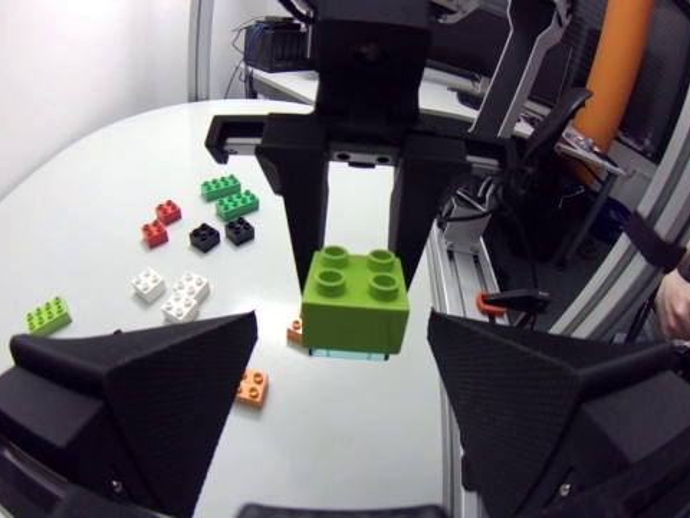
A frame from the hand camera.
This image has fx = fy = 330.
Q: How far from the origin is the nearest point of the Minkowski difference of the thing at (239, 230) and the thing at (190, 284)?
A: ~0.084 m.
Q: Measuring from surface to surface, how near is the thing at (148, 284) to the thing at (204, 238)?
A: ~0.074 m.
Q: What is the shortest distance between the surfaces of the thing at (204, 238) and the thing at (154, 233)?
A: ~0.037 m.
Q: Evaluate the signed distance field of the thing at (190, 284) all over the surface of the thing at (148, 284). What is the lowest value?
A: ~0.020 m.
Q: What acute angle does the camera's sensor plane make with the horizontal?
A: ~47°.
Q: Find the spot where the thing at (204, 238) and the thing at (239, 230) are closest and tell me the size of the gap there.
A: ~0.012 m.
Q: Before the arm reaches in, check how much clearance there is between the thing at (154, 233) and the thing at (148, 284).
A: ~0.063 m.
